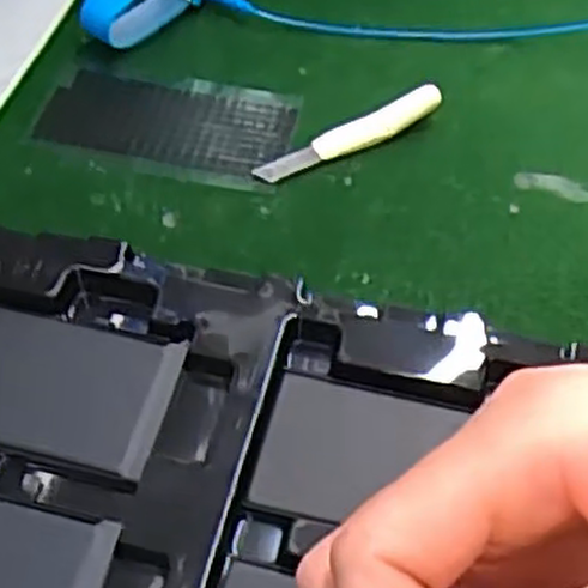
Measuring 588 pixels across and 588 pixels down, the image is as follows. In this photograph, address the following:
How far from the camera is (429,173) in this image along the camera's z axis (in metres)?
0.389

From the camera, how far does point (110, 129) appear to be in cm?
39.7

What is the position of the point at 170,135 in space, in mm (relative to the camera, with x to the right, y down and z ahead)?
(-52, -67, 398)

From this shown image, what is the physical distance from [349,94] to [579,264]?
0.126 metres

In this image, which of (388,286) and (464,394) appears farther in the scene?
(388,286)

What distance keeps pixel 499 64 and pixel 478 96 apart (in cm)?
2.4

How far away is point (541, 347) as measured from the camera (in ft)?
0.921

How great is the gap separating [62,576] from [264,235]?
0.537 ft

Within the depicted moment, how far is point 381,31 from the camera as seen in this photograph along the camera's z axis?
43.9cm

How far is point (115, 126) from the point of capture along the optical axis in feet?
1.304

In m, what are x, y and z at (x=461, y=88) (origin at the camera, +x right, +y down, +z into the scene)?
(0.076, -0.094, 0.424)

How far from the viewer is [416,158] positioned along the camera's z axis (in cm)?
39.3

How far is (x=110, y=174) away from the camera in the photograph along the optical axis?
382 mm

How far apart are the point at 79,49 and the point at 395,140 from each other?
14.6cm

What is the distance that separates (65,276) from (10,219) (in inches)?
3.62

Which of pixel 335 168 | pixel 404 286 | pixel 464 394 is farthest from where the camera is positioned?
pixel 335 168

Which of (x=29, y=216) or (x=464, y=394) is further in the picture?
(x=29, y=216)

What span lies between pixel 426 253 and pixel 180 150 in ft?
0.372

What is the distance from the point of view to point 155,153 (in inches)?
15.44

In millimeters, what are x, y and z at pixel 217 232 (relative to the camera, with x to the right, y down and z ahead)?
(-30, -24, 366)

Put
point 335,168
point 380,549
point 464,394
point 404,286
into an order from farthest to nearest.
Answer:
point 335,168 → point 404,286 → point 464,394 → point 380,549

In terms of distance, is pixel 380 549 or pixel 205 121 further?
pixel 205 121

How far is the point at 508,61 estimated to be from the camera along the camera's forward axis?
43.2cm
